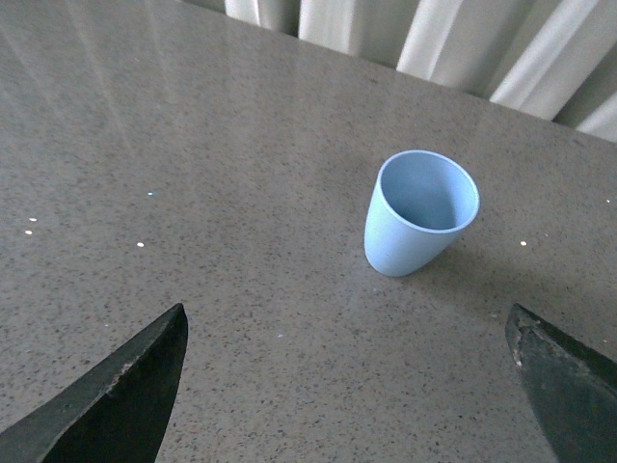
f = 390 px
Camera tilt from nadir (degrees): 34 deg
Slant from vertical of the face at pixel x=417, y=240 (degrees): 8 deg
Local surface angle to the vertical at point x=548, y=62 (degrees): 10 deg
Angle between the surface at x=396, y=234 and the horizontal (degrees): 83 deg
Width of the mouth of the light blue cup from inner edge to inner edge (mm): 74 millimetres
